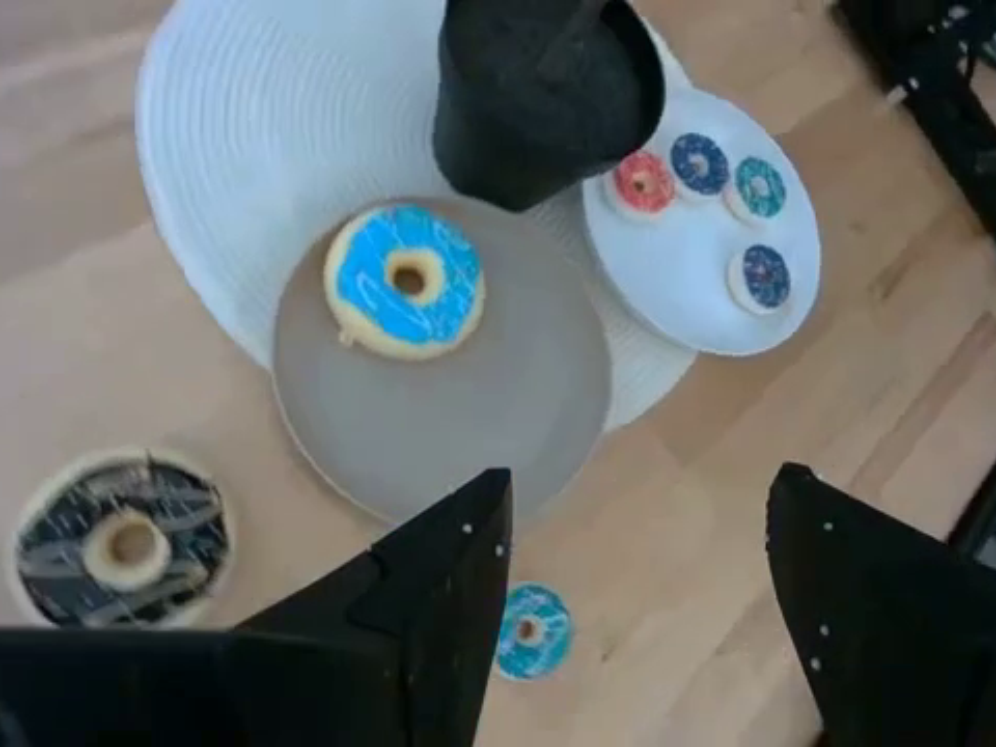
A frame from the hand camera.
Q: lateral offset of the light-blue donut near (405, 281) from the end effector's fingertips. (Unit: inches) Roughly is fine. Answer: 4 in left
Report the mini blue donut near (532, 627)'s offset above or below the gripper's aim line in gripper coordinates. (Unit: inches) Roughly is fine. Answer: 7 in down
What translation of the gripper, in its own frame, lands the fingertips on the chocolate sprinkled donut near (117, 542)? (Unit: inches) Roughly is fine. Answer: 8 in left / 4 in down / 5 in forward
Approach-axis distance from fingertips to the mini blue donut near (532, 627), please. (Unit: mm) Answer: 188 mm
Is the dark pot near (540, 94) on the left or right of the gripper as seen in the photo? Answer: Left
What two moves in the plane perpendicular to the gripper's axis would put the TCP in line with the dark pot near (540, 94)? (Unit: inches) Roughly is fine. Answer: 1 in left / 3 in up
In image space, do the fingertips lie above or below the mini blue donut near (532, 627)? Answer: Above
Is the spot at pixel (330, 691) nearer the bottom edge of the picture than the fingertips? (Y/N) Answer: Y
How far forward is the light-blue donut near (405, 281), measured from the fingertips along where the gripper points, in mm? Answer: 258 mm
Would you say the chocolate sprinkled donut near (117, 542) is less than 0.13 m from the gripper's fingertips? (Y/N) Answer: N
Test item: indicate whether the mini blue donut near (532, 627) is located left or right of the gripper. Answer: Left
